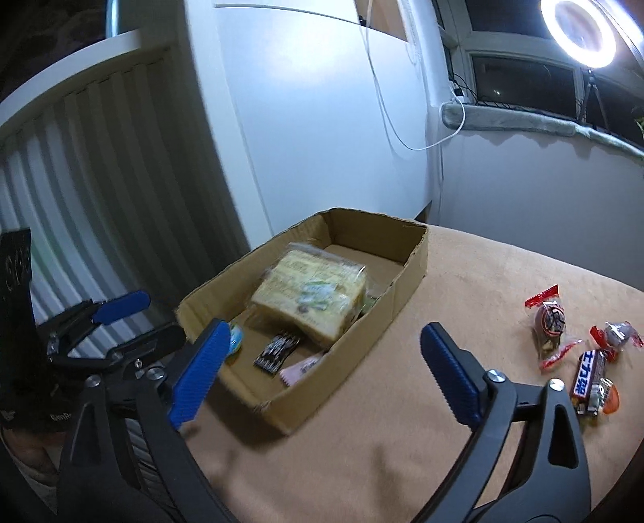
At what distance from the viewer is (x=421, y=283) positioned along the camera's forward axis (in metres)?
0.285

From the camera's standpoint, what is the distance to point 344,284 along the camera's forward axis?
235 millimetres

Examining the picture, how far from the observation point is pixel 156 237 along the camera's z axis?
1.046 ft

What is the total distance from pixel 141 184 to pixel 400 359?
0.396 m

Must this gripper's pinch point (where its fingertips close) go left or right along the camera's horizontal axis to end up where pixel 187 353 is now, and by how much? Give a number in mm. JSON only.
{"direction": "left", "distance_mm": 53}

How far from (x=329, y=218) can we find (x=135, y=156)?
0.312 meters

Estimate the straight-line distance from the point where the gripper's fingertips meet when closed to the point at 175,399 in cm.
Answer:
8.6

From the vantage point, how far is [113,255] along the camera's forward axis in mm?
270

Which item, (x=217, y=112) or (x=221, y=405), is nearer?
(x=221, y=405)

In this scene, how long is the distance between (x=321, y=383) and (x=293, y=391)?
0.029 m

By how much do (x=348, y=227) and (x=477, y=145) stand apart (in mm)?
543

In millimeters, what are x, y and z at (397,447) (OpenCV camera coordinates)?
(55, 144, 138)

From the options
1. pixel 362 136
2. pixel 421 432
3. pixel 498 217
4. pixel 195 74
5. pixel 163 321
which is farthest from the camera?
pixel 498 217

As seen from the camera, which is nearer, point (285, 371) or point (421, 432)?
point (421, 432)

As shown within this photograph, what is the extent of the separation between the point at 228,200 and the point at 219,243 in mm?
145

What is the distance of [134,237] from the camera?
29.1 centimetres

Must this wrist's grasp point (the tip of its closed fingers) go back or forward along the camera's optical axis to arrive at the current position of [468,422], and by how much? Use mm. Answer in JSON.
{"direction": "back", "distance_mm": 73}

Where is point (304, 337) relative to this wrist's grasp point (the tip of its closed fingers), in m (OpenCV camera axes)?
(-0.020, 0.047, 0.112)

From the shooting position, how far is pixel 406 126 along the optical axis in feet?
1.758

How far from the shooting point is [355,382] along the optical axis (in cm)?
19.6

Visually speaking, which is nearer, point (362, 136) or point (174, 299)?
point (174, 299)

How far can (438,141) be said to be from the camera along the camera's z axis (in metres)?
0.644

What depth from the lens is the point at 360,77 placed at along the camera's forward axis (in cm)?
37.4

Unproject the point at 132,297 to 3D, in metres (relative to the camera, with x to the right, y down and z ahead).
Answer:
(-0.165, 0.037, 0.166)

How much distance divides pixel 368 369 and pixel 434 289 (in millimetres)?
128

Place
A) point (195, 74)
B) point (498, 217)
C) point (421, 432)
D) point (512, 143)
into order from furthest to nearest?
point (498, 217) > point (512, 143) > point (195, 74) > point (421, 432)

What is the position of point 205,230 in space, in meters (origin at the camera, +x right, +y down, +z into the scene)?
(-0.192, -0.040, 0.372)
